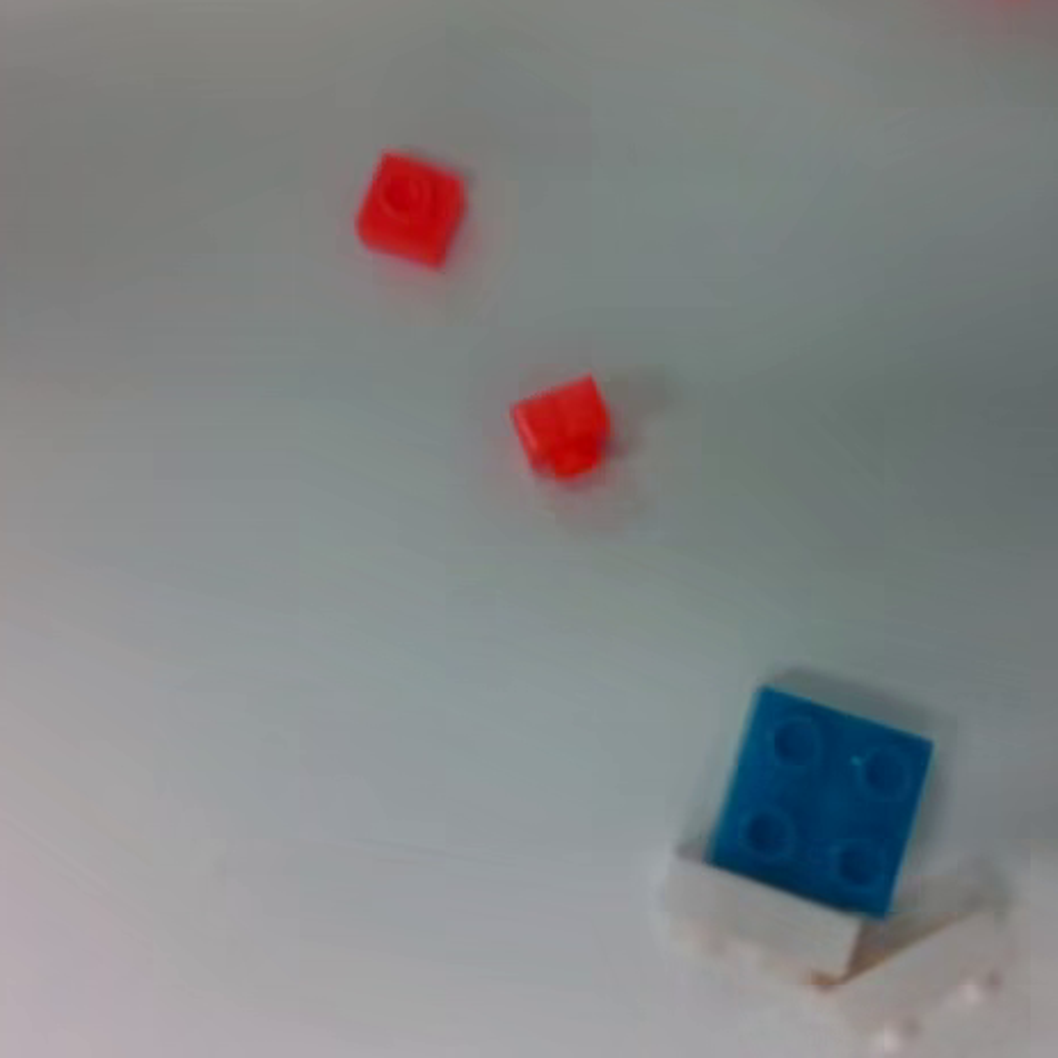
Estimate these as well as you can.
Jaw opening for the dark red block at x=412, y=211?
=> 1.7 cm
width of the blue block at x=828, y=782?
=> 3.1 cm
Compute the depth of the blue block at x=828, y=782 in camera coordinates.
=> 23.7 cm
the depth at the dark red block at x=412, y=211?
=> 25.9 cm
